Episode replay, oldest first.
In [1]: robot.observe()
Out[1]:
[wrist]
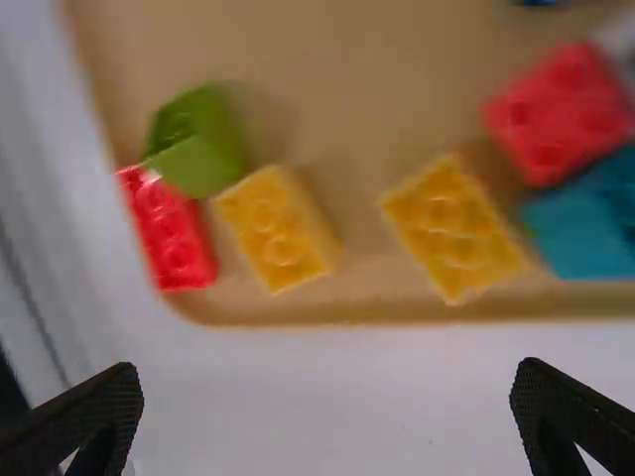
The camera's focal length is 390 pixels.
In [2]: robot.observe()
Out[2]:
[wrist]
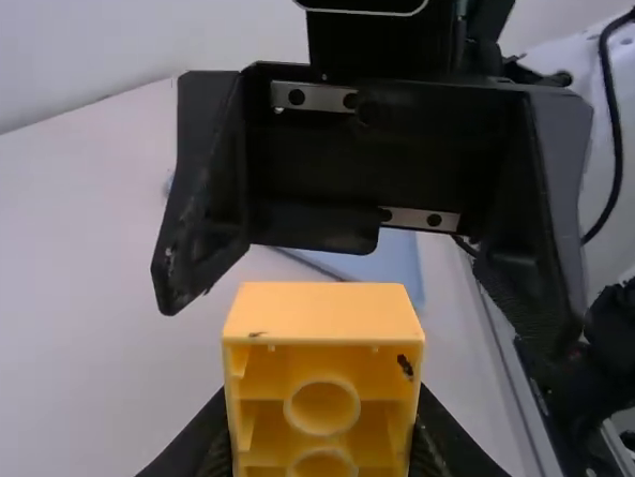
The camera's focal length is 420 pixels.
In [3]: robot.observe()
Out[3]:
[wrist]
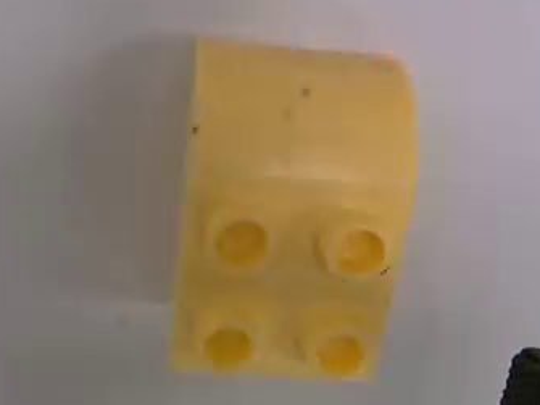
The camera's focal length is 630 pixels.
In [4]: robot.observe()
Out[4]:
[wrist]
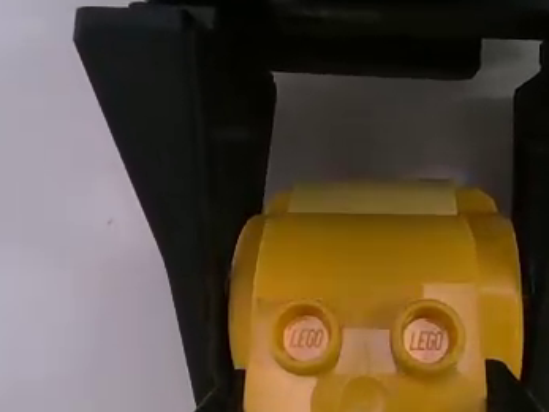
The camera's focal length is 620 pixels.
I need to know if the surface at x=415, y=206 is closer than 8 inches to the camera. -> Yep.
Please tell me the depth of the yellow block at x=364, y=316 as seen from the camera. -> 3.3 inches.
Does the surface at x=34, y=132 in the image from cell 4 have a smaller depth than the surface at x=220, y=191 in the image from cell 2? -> Nope.
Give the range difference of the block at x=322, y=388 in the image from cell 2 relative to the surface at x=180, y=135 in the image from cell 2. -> -1.7 inches.
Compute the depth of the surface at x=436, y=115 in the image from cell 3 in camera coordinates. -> 4.2 inches.
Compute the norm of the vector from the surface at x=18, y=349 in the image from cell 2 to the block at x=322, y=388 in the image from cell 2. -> 12.5 inches.
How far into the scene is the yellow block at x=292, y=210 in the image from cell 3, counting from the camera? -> 3.4 inches.
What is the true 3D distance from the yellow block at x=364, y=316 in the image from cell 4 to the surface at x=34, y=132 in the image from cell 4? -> 5.0 inches.
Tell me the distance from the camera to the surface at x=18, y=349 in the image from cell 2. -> 11.7 inches.
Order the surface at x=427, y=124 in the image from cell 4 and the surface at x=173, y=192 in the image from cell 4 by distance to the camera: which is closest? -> The surface at x=173, y=192 in the image from cell 4.
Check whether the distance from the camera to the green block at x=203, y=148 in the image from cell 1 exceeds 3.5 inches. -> Yep.
